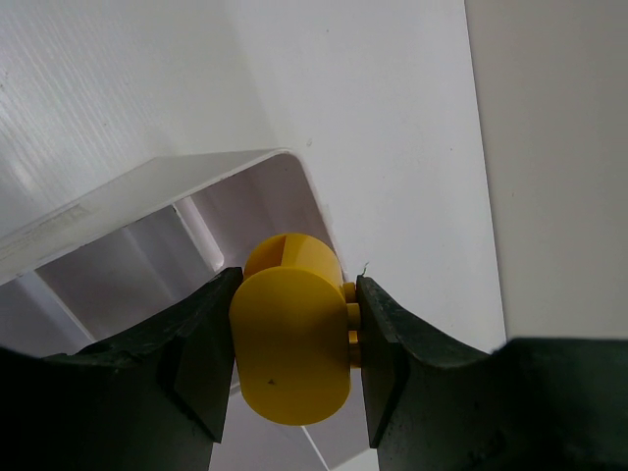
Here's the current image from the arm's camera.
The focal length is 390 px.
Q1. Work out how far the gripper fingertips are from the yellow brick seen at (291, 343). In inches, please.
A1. about 1.3 in

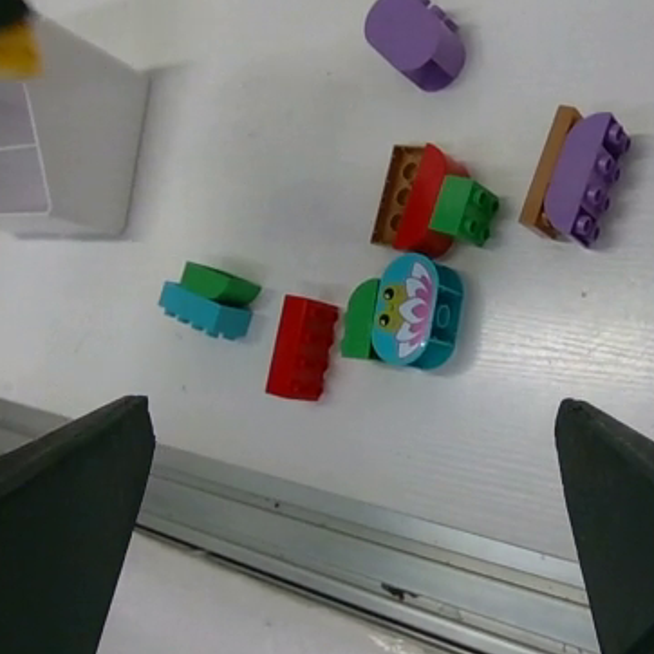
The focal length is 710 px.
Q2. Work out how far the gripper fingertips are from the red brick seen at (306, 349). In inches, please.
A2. about 11.5 in

